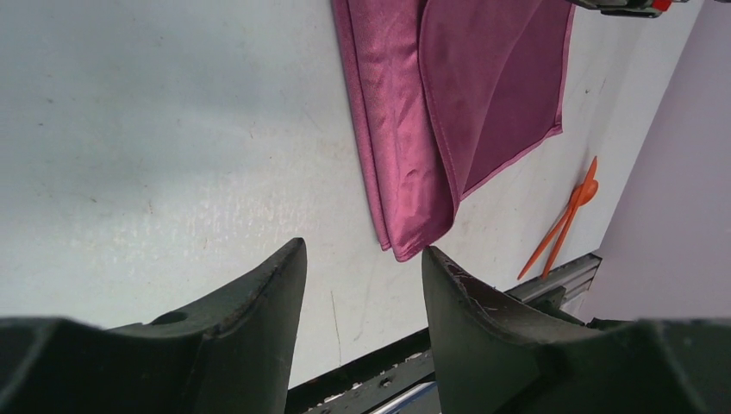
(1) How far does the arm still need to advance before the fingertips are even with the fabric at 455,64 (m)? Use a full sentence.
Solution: Only counting the approach direction, the fabric at 455,64 is forward of the fingertip plane by 0.147 meters.
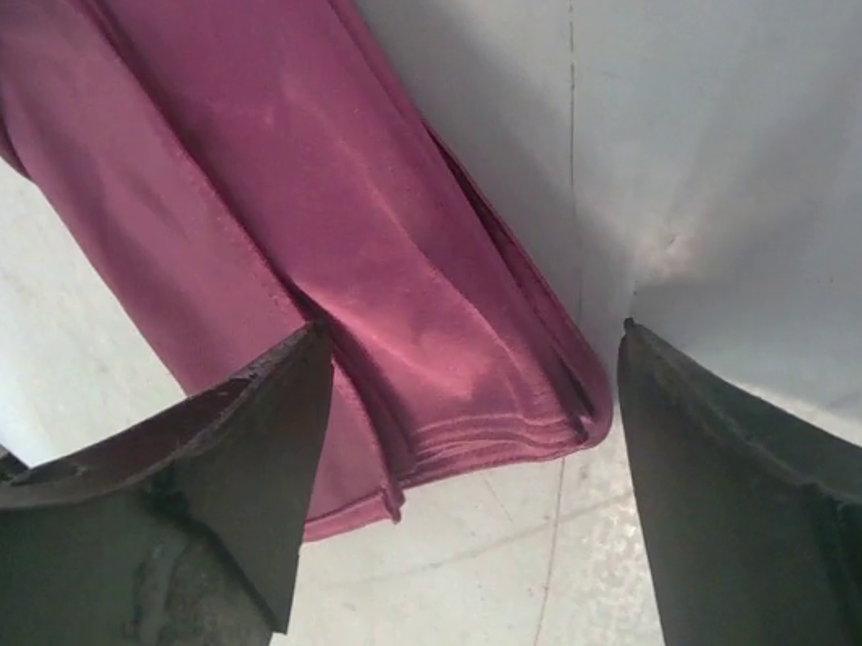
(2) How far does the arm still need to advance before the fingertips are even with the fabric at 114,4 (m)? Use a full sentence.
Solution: Only counting the approach direction, the fabric at 114,4 is forward of the fingertip plane by 0.091 meters.
